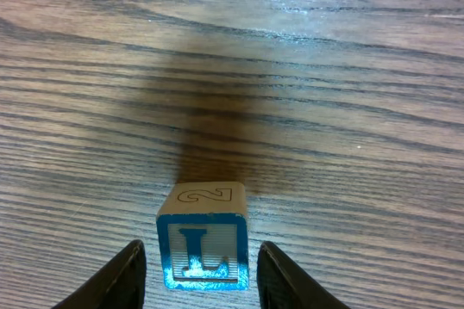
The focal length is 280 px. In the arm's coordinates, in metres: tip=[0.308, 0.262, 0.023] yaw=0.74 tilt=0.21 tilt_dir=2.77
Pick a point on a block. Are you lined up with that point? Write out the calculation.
Block: at (201, 216)
Spot straight below the gripper: (199, 256)
Error right in the image: about 0.001 m
Error up in the image: about 0.016 m
Image right, in the arm's axes = (cos(yaw), sin(yaw)) = (cos(0.74), sin(0.74)) = (0.738, 0.674)
Image up, in the arm's axes = (-sin(yaw), cos(yaw)) = (-0.674, 0.738)
Move = error right * image right + error up * image up = 0.001 * (0.738, 0.674) + 0.016 * (-0.674, 0.738) = (-0.010, 0.012) m
New position = tip + move = (0.308, 0.262) + (-0.010, 0.012) = (0.298, 0.274) m
Distance to move = sqrt((-0.010)^2 + 0.012^2) = 0.016 m
Lined up (within 0.02 m)? 0.016 < 0.02, so yes
